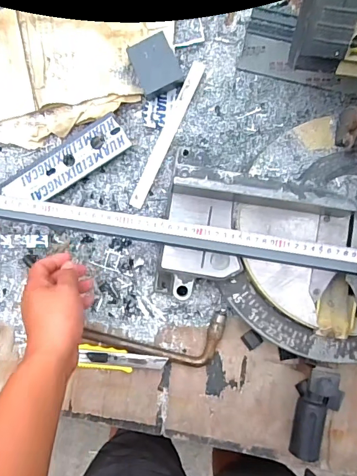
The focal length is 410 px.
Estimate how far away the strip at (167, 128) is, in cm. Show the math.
Endpoints: (200, 61), (133, 207)
Real size ≈ 24.8 cm
Size in the image = sqrt((200 - 133)^2 + (207 - 61)^2) = 161 px
Depth = focal length * real size / size in the image = 410 * 24.8 / 161 = 63.2 cm
